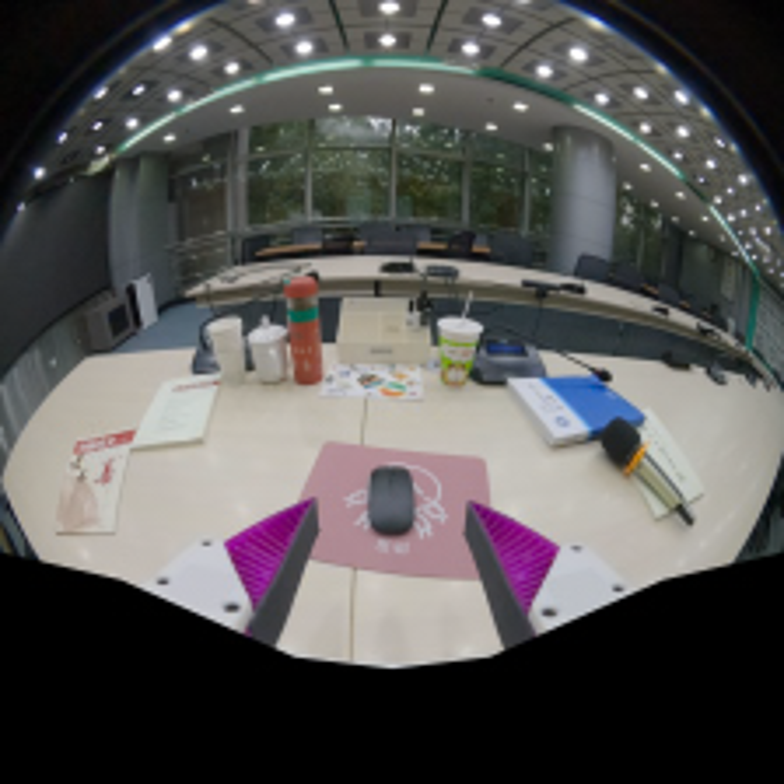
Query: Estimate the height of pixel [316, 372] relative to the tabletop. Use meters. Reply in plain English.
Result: Relative to the tabletop, the height of pixel [316, 372] is 0.027 m.
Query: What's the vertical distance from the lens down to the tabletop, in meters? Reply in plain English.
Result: The lens's height over the tabletop is 0.340 m.
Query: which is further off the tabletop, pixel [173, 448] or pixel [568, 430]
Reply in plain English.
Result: The one that's higher is pixel [568, 430].
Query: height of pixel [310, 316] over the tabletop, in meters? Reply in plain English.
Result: Pixel [310, 316] is 0.148 m above the tabletop.
